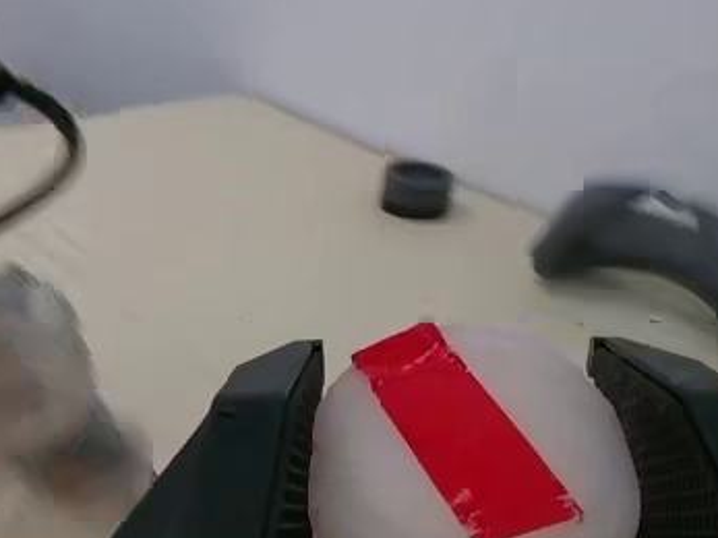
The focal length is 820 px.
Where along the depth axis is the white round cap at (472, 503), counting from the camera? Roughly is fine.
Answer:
3 in
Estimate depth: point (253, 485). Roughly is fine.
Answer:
3 in
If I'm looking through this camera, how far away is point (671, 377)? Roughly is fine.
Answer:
3 in
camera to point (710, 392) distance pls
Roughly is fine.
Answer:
3 in
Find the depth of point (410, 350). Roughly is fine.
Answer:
4 in
